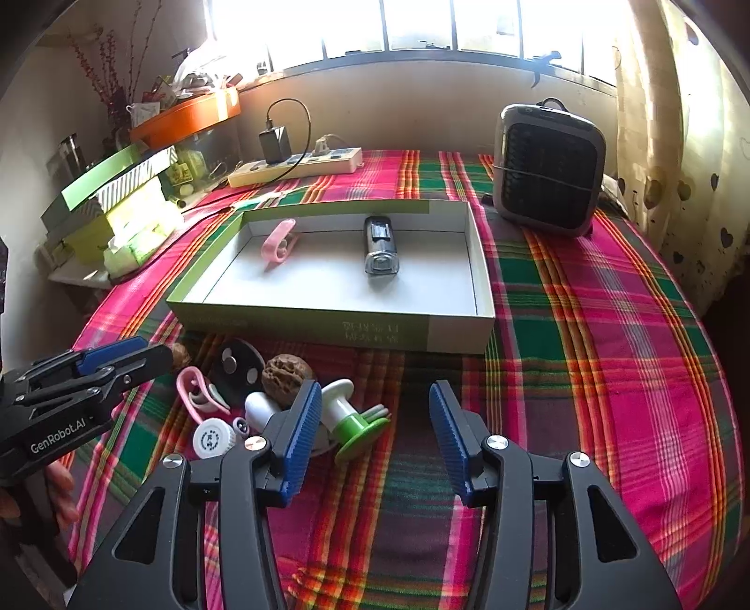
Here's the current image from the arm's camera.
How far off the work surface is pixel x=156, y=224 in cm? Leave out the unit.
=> 3.3
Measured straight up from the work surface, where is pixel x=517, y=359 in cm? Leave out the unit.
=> 0.0
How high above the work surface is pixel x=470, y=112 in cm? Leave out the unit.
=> 7.6
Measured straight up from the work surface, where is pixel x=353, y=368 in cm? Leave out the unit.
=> 0.0
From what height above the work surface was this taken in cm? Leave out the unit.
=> 15.2
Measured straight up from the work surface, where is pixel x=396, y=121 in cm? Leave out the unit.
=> 5.0
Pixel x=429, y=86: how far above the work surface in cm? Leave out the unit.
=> 13.1
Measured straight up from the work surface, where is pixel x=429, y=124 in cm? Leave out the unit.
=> 4.4
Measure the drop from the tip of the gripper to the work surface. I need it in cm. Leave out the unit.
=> 3.3
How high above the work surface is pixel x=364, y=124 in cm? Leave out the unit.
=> 4.6
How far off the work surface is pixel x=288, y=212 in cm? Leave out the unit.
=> 2.9
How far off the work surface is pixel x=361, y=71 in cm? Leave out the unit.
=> 17.3
